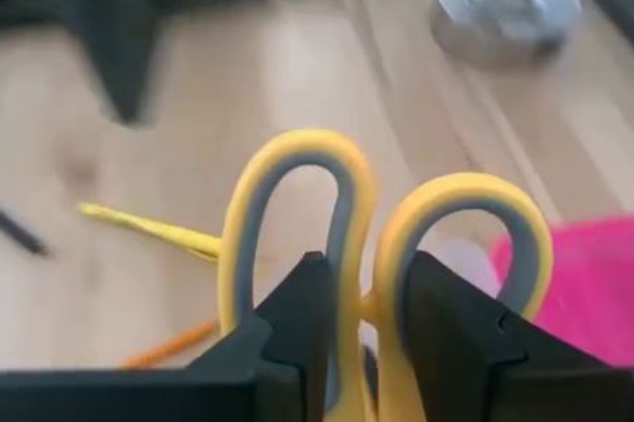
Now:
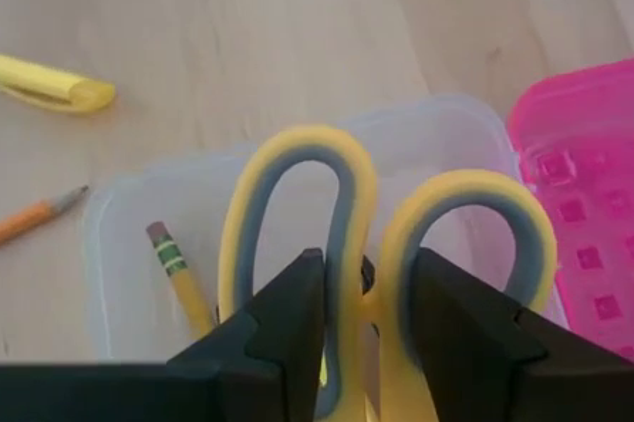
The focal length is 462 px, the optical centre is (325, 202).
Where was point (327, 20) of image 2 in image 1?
[383, 217]
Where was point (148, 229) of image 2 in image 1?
hidden
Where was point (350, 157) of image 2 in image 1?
moved
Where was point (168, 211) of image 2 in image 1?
hidden
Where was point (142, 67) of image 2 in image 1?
[275, 241]
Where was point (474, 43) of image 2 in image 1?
[466, 233]
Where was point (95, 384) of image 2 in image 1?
on the gripper
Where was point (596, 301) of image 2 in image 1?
hidden
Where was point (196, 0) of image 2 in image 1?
[305, 203]
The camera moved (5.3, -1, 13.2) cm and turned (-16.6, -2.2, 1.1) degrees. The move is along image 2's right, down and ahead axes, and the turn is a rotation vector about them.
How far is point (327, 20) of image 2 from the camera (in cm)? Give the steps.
In image 1: (383, 217)
Lens distortion: small
Without the rotation = (383, 217) rotated by (16.6, 2.2, -1.1) degrees = (402, 79)
Disparity in x = 402 - 327 = 75 px
Pixels from centre = 402 - 325 = 77 px
Depth = (focal length * move right - pixels from centre * move ahead) / disparity = (462 * 5.3 - 77 * 13.2) / 75 = (2448.6 - 1016.4) / 75 = 1432.2 / 75 = 19.1 cm
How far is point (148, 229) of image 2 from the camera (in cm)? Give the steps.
In image 1: hidden, so can't triangulate
Depth by eye ~ 17.1 cm
